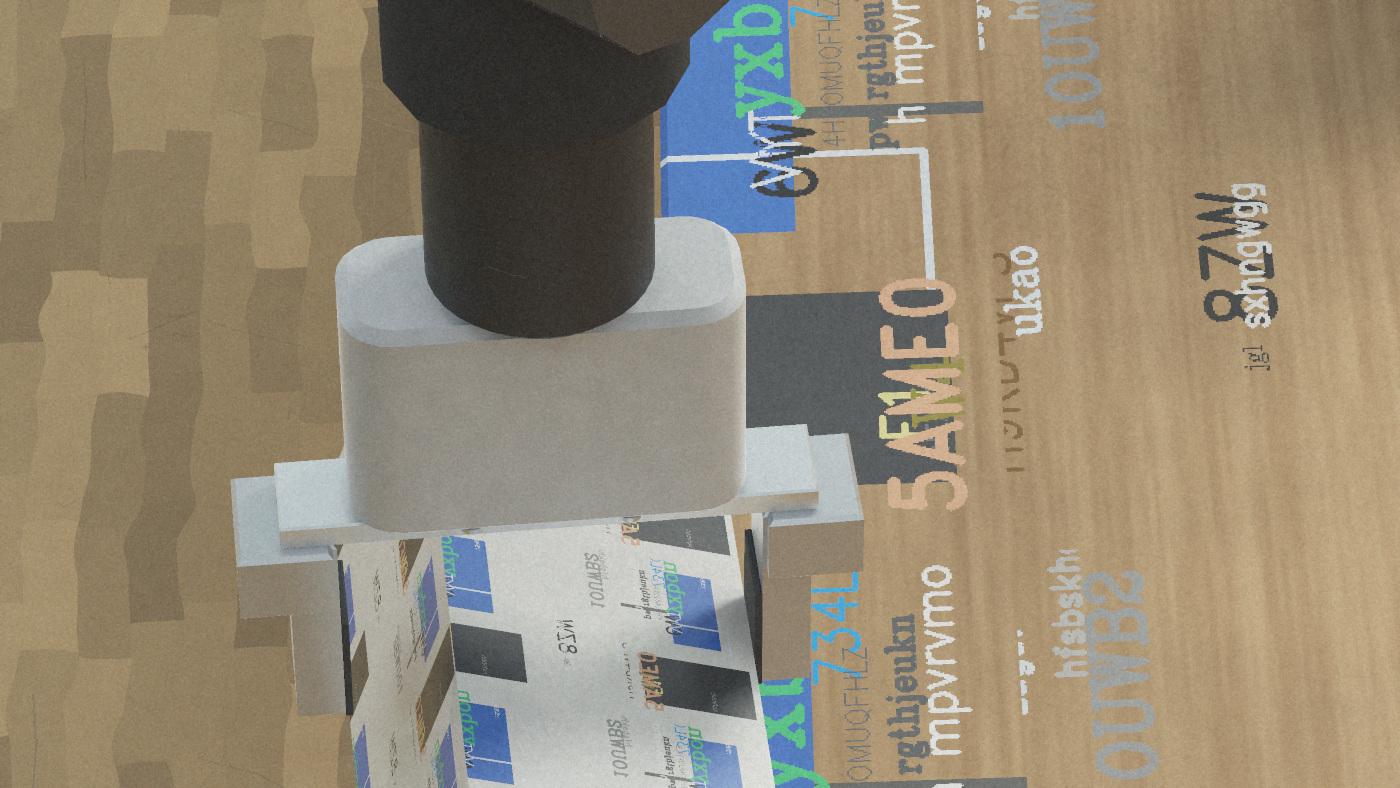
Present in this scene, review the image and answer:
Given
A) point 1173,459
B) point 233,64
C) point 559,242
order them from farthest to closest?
point 233,64 → point 1173,459 → point 559,242

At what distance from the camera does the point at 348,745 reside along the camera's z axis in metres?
2.422

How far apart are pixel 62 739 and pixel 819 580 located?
880 mm

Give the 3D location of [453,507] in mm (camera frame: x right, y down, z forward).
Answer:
(-52, 24, 1356)

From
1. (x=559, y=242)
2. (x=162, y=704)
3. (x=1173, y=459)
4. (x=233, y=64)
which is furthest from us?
(x=233, y=64)

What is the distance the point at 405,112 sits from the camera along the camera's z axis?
266.5 cm

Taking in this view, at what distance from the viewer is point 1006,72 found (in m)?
1.723

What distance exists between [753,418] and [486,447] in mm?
297

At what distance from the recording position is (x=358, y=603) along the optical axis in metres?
1.463

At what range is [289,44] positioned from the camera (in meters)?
2.697

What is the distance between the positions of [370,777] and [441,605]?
0.055 metres

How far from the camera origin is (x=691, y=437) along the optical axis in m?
1.350

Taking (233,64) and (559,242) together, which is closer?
(559,242)

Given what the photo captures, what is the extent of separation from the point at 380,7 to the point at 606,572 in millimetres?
183

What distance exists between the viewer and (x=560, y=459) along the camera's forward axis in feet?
4.428

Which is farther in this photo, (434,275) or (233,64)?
(233,64)

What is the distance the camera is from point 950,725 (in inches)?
61.46

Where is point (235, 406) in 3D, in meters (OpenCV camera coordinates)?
(-0.186, 0.005, 2.549)

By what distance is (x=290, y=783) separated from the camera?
7.905ft

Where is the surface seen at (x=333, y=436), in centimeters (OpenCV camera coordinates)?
(-14.6, 1.7, 253.6)

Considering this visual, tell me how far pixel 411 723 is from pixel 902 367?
28.5cm

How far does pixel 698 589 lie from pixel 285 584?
0.101m

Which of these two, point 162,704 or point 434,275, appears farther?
point 162,704
